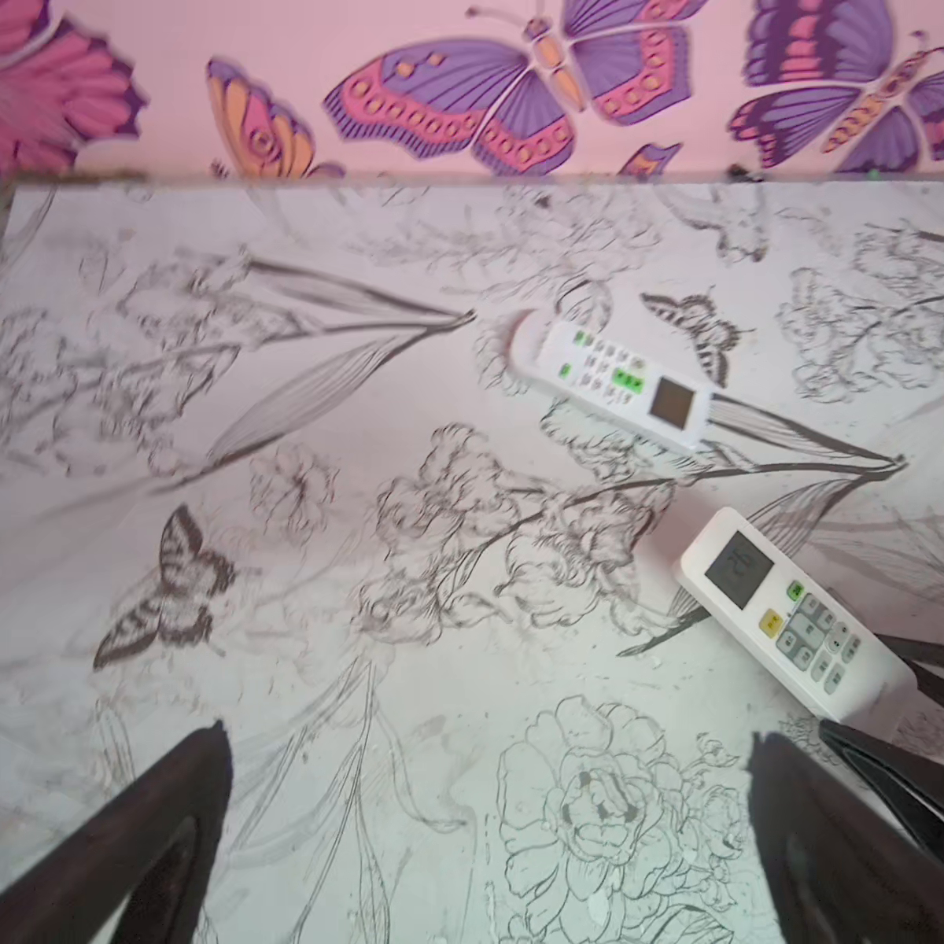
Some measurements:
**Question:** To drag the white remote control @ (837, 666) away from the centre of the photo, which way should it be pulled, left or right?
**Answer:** Right

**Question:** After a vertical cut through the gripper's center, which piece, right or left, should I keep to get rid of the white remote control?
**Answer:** Left

